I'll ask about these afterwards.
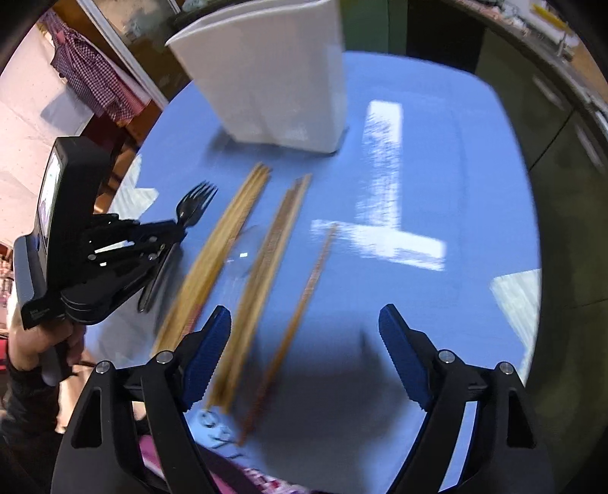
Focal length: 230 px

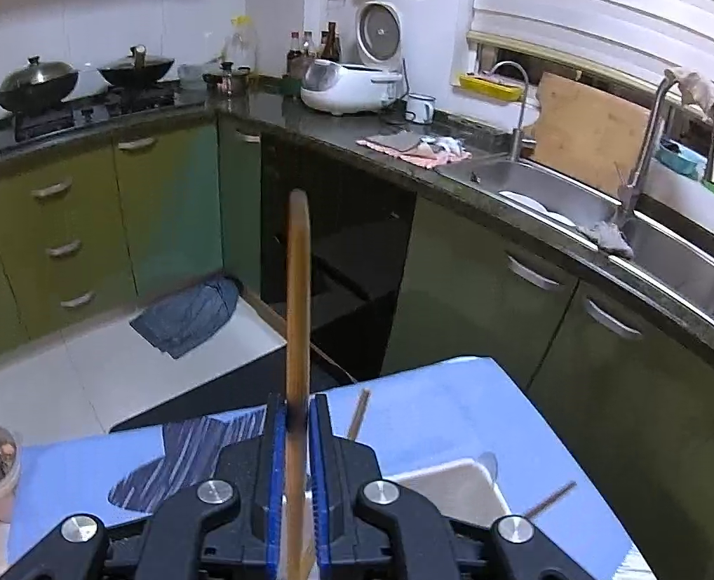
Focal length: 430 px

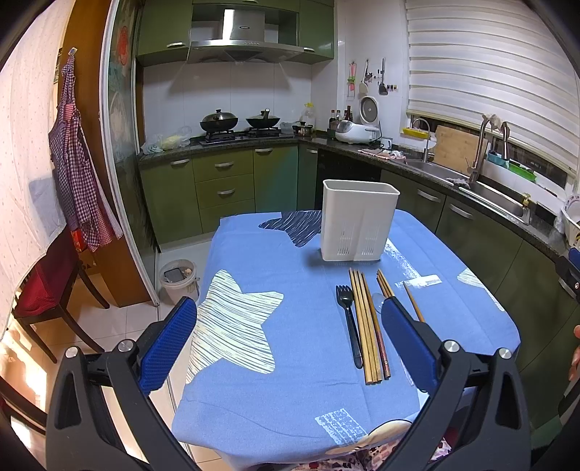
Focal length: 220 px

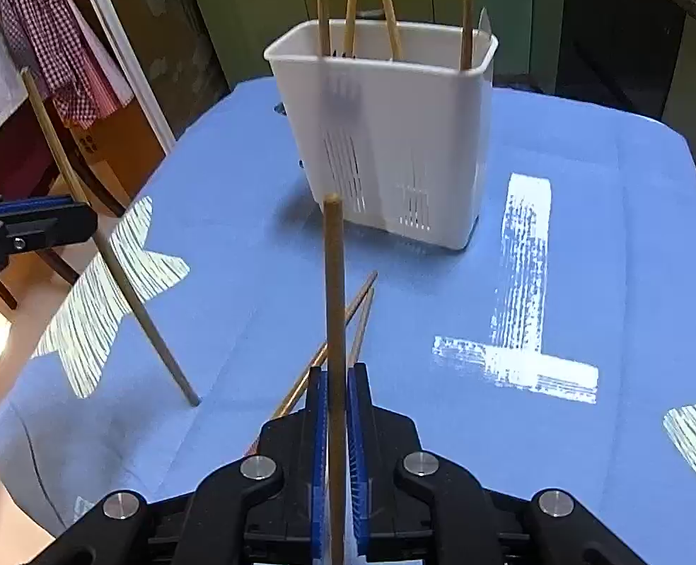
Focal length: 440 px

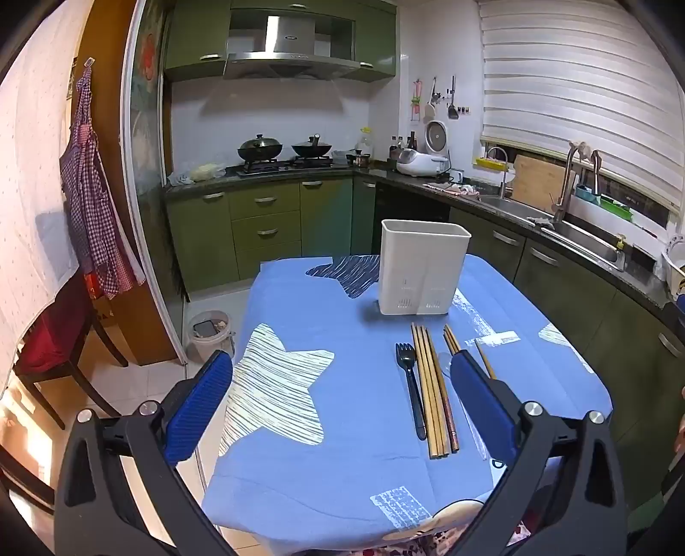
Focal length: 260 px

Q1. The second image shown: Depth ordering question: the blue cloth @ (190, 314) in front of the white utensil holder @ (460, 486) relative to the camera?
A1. nope

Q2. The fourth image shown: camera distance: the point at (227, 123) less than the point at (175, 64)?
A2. yep

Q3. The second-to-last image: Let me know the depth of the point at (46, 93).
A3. 915 millimeters

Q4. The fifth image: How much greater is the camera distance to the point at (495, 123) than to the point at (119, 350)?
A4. 192 millimeters

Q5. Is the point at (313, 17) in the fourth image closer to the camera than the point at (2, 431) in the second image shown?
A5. nope

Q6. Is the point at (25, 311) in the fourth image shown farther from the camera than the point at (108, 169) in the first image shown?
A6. yep

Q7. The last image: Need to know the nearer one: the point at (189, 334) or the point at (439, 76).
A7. the point at (189, 334)

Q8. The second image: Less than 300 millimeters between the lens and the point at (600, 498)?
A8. nope

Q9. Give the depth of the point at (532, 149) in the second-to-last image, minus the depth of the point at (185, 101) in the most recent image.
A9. -1001 millimeters

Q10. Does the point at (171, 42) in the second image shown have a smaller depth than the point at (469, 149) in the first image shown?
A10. nope

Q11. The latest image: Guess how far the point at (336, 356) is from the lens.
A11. 377 millimeters

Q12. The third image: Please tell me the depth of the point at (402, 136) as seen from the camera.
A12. 1422 millimeters

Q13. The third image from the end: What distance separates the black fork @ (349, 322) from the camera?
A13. 323 millimeters

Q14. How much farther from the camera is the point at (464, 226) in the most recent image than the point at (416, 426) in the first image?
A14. 917 millimeters

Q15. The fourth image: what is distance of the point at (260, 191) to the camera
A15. 417 millimeters

